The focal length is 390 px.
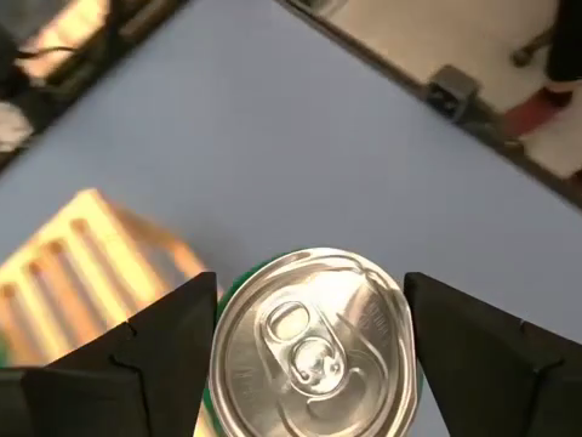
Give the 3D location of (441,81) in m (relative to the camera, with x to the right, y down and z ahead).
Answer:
(0.155, -0.141, 0.410)

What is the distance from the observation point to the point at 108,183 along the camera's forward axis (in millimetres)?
547

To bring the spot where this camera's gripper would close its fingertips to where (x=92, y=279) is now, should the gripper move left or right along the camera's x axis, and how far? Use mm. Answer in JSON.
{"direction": "left", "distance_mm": 160}

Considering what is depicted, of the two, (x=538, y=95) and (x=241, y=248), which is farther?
(x=538, y=95)

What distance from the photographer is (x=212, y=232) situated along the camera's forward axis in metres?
0.485

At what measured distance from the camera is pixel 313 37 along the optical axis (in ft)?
1.789

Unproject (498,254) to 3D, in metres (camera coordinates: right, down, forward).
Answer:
(0.208, 0.036, 0.399)

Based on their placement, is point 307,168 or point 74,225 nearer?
point 74,225

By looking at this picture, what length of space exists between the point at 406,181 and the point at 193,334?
0.403m

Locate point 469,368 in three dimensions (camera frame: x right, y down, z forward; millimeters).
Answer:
(35, 29, 77)

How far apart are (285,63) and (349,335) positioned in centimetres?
50.7

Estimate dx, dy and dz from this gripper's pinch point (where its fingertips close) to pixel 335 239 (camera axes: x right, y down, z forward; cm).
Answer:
(4.4, 0.4, 33.5)

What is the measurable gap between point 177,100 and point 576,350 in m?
0.578

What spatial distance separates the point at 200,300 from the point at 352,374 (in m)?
0.041

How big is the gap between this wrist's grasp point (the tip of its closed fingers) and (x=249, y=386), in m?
0.030

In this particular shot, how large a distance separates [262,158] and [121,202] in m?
0.206

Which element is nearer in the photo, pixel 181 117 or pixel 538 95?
pixel 181 117

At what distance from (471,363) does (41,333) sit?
1.088 feet

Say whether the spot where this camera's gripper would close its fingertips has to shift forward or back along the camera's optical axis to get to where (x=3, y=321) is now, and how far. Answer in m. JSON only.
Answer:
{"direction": "forward", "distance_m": 0.202}

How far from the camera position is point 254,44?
0.567 meters

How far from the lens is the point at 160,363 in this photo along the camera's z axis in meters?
0.066

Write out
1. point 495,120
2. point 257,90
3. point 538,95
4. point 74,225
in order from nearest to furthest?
point 74,225 < point 495,120 < point 257,90 < point 538,95

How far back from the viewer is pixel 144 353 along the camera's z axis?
0.202 feet

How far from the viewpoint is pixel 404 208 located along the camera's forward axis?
0.439 meters

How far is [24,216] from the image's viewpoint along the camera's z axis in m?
0.563

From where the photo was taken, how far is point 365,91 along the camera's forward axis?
0.498m

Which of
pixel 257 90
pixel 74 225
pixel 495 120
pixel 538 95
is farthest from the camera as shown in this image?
pixel 538 95
